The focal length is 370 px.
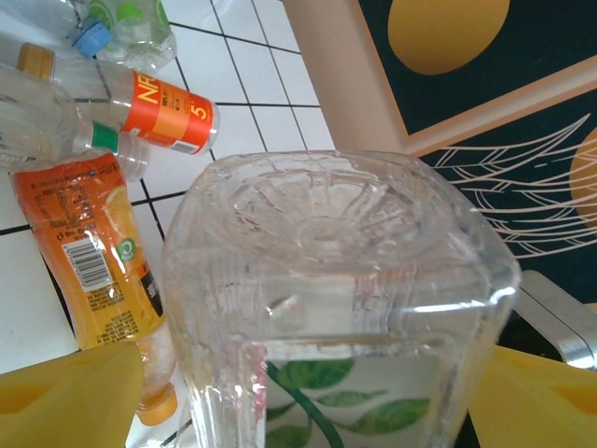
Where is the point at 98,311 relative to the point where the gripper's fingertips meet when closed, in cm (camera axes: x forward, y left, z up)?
(14.0, 12.8, -2.0)

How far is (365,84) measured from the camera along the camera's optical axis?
669 millimetres

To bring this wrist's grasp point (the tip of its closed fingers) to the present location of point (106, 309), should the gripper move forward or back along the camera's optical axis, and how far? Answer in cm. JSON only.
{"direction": "forward", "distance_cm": 14.1}

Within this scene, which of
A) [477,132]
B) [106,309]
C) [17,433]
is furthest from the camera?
[477,132]

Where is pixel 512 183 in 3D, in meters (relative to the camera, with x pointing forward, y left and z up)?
(0.583, -0.344, 0.068)

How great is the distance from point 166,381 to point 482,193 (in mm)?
553

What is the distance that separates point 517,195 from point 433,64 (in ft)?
0.825

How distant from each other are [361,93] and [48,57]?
0.520 m

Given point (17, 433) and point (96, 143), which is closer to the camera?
point (17, 433)

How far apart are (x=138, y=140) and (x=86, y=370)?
26.9 cm

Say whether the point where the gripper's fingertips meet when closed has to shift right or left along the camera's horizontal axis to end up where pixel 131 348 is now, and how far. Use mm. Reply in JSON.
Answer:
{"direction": "left", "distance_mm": 41}

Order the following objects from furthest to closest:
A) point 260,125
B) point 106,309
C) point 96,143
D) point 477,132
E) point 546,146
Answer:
point 477,132, point 546,146, point 260,125, point 96,143, point 106,309

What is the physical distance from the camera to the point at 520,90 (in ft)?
1.795

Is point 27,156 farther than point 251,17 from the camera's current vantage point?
No

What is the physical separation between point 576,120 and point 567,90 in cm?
4.5

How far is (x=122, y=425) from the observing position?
0.274 ft

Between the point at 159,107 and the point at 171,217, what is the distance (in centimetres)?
10.5

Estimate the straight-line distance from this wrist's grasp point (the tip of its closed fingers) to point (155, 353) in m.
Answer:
0.204

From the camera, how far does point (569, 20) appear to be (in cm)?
49.7

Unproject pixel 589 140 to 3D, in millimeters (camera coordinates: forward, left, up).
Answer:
(517, -414, 121)

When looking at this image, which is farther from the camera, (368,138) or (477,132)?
(368,138)

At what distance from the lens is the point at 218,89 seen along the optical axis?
0.465 m

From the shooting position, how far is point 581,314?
0.121 m

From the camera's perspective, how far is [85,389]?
0.069 metres

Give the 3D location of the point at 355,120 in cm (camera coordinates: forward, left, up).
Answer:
(69.4, -11.1, 19.8)

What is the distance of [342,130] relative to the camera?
2.333 ft

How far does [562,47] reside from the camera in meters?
0.507
